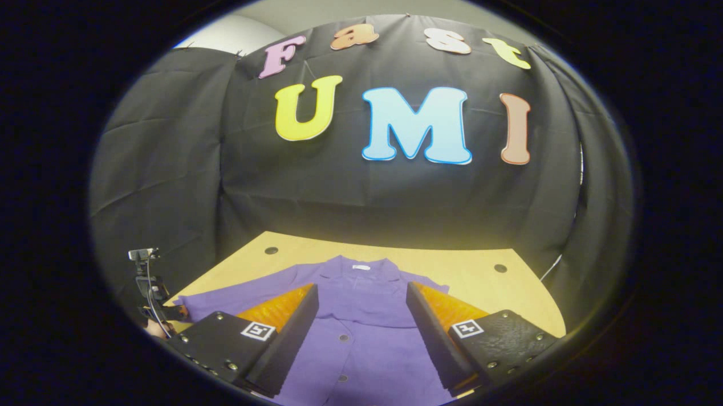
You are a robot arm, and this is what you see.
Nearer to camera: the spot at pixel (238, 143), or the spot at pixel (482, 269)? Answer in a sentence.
Looking at the spot at pixel (238, 143) and the spot at pixel (482, 269), the camera sits closer to the spot at pixel (482, 269).
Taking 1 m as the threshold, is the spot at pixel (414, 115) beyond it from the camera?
no
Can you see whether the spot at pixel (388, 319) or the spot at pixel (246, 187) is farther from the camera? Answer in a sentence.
Measured from the camera, the farther of the spot at pixel (388, 319) and the spot at pixel (246, 187) is the spot at pixel (246, 187).
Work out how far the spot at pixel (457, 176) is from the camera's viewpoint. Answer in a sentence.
Along the camera's viewing axis, the spot at pixel (457, 176) is 0.51 m out.
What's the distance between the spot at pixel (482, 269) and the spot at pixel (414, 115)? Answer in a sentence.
Going straight from the spot at pixel (482, 269) to the spot at pixel (414, 115) covers 0.58 m.
